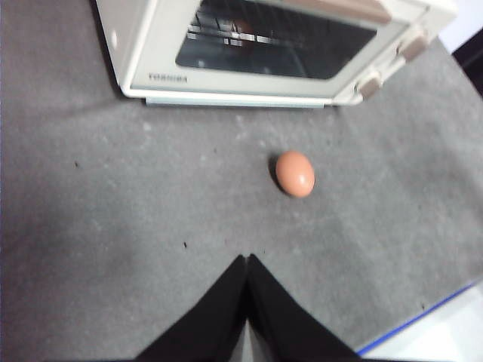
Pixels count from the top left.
Are the gripper fingertips closer than 600 millimeters to the cream TOSHIBA toaster oven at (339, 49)? Return a boolean.
Answer: True
my fingertips and the egg at (294, 170), less than 430 millimeters apart? Return a boolean.
Answer: True
